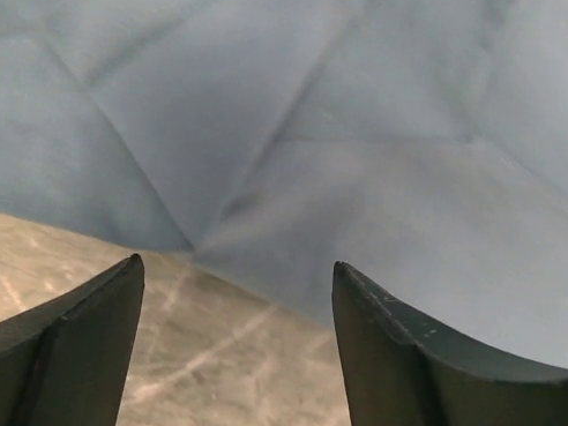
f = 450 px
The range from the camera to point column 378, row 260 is 0.209m.
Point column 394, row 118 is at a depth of 0.187m.
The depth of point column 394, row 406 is 0.084m.
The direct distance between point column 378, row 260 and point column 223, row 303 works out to 0.073m.
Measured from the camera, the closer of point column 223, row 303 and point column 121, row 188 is point column 121, row 188.
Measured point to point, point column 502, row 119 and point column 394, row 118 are 0.048m apart.
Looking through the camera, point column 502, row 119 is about 0.196m away.
